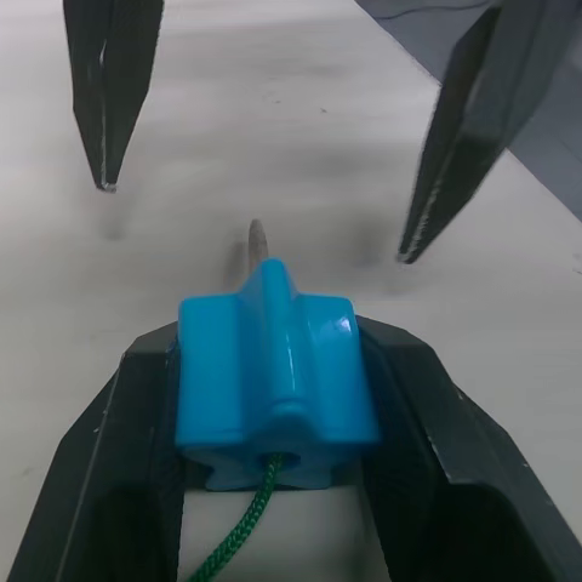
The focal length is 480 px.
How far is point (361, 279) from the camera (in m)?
0.12
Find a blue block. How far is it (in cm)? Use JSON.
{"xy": [274, 370], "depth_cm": 6.8}
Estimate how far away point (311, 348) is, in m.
0.08
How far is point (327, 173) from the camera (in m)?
0.15
